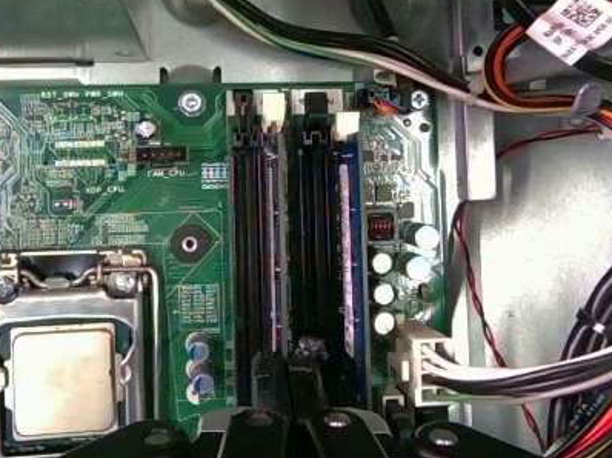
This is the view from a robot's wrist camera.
Would the square metal processor socket make it through a 1.6 cm-wide passage? (yes/no) no
how far away is the square metal processor socket from the camera in this shot
Reply in plain English. About 17.7 cm from the camera.
